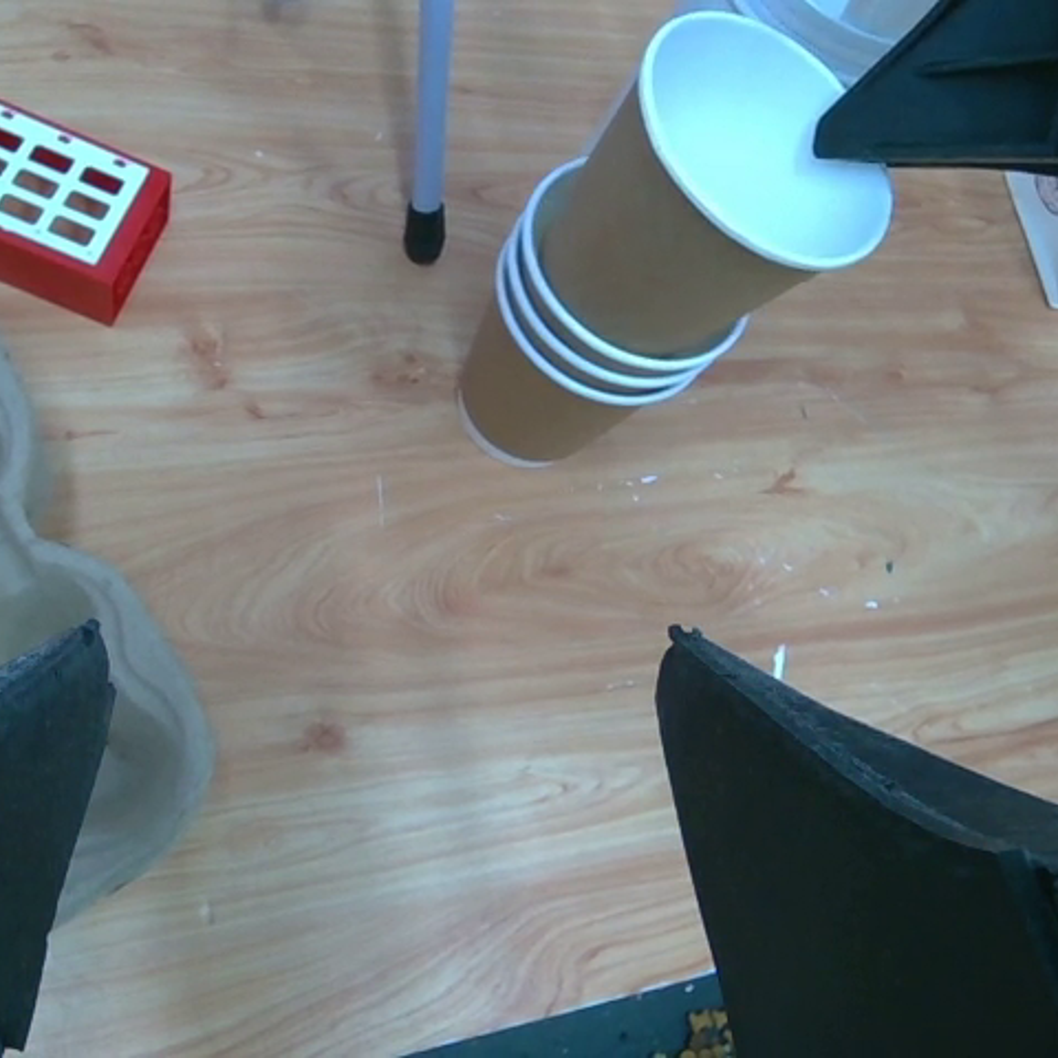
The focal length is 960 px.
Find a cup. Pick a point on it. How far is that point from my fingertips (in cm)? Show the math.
Where the fingertips would meet: at (382, 650), depth ≈ 14.9 cm
Cup: at (715, 214), depth ≈ 25.4 cm
Ahead = object depth - fingertip depth = 25.4 - 14.9 = 10.5 cm
Right of the fingertips ≈ 8.8 cm
Down from the fingertips ≈ -10.4 cm
Straight-line distance = √(ahead² + right² + down²) = √(10.5² + 8.8² + (-10.4)²) = 17.2 cm
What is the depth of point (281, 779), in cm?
36.0
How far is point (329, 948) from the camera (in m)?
0.343
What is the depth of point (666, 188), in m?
0.258
